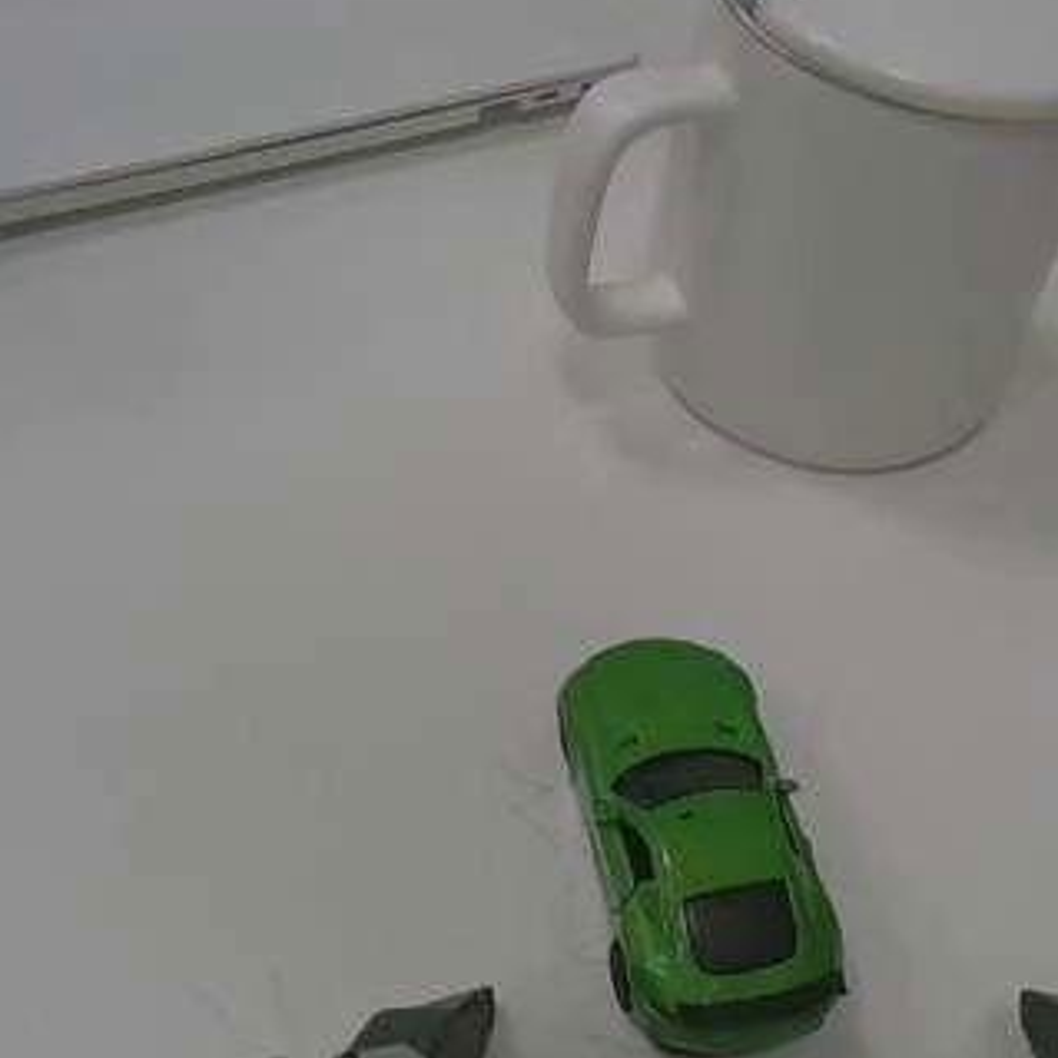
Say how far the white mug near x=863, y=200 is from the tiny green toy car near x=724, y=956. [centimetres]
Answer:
about 14.6 cm
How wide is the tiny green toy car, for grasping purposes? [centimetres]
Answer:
about 3.5 cm
